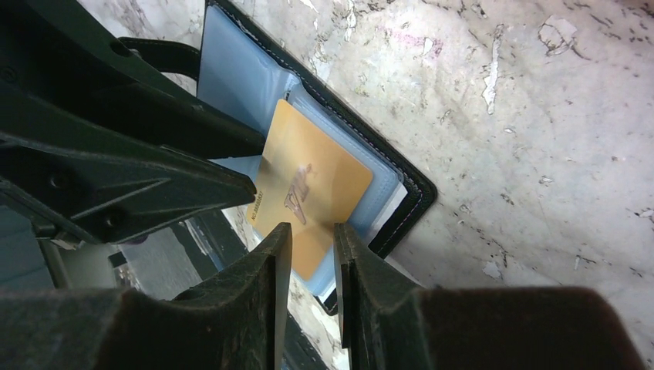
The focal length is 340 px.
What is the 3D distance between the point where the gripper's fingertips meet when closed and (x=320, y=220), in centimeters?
0.8

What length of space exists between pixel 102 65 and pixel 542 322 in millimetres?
173

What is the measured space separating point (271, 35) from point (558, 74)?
0.391 feet

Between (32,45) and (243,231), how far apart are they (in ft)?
0.508

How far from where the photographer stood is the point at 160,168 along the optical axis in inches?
5.50

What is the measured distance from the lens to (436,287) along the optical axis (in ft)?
0.451

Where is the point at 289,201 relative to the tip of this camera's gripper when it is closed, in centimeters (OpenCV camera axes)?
(-1.3, -1.1, 1.6)

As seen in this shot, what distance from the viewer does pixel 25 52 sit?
0.132 meters

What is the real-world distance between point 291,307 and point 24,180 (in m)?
0.161

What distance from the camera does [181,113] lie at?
0.504ft

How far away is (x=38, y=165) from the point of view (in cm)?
13.5

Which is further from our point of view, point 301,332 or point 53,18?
point 301,332

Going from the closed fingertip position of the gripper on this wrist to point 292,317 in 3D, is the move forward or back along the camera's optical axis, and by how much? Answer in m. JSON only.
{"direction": "forward", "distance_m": 0.086}

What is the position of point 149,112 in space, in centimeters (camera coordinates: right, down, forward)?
(-8.3, -3.5, 15.3)

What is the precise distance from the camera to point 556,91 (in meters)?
0.085

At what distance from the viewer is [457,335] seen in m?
0.031

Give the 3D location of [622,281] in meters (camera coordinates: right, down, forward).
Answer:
(0.078, 0.025, 0.088)

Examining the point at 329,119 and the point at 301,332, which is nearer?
the point at 329,119

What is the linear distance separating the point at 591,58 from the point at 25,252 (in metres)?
2.205

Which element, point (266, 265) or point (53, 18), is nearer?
point (266, 265)

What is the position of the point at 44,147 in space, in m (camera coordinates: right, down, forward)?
(-0.102, -0.014, 0.119)

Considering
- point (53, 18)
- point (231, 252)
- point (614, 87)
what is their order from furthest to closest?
point (231, 252) > point (53, 18) > point (614, 87)

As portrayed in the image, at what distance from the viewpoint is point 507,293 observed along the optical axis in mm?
33

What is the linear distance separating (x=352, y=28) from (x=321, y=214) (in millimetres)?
79

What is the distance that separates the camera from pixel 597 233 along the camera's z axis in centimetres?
8.9

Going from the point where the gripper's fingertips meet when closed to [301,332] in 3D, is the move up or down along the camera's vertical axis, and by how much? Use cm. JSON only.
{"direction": "down", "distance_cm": 8.3}

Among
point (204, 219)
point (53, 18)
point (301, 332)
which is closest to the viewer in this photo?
point (53, 18)
